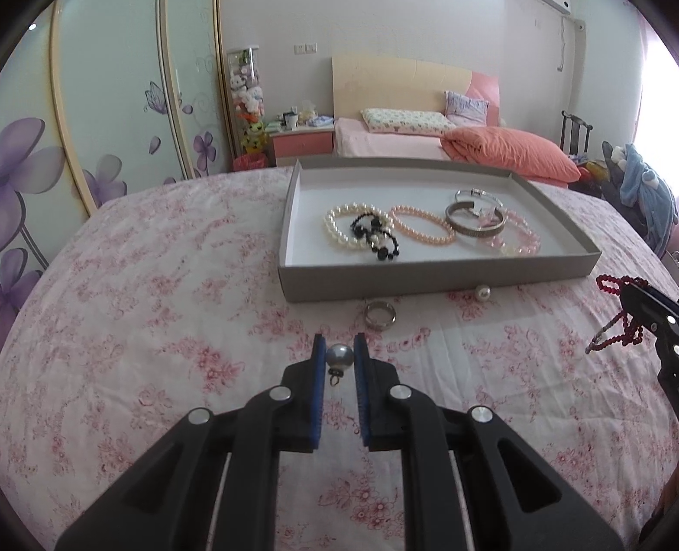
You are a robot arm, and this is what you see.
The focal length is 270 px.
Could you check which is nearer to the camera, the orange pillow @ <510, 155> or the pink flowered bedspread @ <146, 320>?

The pink flowered bedspread.

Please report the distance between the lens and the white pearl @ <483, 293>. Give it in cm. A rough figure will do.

18 cm.

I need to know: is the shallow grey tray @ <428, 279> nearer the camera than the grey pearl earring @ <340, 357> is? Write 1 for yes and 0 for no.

0

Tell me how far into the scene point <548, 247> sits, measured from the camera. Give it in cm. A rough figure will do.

24 cm.

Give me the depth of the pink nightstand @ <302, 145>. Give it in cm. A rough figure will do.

174 cm.

